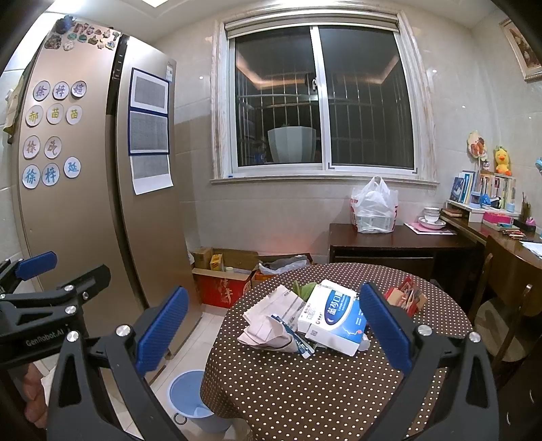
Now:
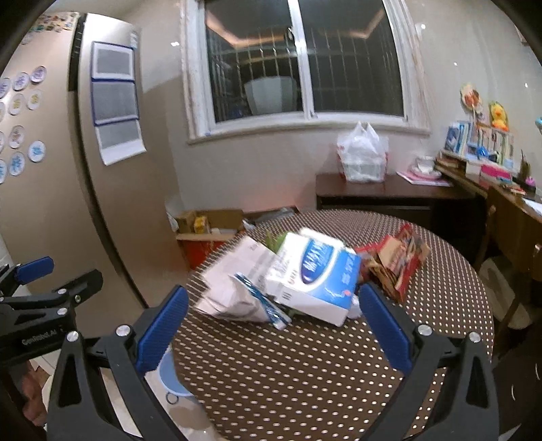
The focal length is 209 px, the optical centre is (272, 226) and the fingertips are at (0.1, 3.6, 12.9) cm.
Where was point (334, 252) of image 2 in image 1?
[350, 301]
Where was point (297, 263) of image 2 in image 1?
[323, 309]
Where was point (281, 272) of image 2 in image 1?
[310, 315]
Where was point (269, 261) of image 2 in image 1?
[299, 306]
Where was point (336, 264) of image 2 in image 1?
[351, 310]
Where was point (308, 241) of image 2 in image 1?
[331, 292]
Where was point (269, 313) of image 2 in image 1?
[299, 346]
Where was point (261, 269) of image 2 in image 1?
[292, 311]
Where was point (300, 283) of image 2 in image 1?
[325, 323]
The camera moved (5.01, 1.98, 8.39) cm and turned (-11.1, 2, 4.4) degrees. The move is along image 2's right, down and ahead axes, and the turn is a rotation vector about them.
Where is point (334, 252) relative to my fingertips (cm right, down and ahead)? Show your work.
In image 1: (350, 301)
Lens distortion: small
Without the rotation = (350, 301) rotated by (11.1, -2, -4.4) degrees = (342, 252)
Parallax in x = 342 - 334 = 8 px, too small to triangulate
Depth by eye: about 30.3 cm
Right of the camera: about 9.3 cm
Down from the camera: about 3.9 cm
From the fingertips = (right, down, depth) - fingertips = (9.3, 3.9, 30.3) - (0.1, 3.6, 12.9) = (9.2, 0.3, 17.4) cm
Between the fingers? no
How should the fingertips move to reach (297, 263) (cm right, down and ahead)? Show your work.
In image 1: (323, 309)
Lens distortion: too large to triangulate
Depth by eye: about 29.0 cm
Right of the camera = (x - centre x) * depth / focal length = (297 - 272) * 29.0 / 209 = 3.5 cm
Down from the camera = (y - centre y) * depth / focal length = (263 - 226) * 29.0 / 209 = 5.1 cm
From the fingertips = (right, down, depth) - fingertips = (3.5, 5.1, 29.0) - (0.1, 3.6, 12.9) = (3.4, 1.5, 16.1) cm
Between the fingers? no
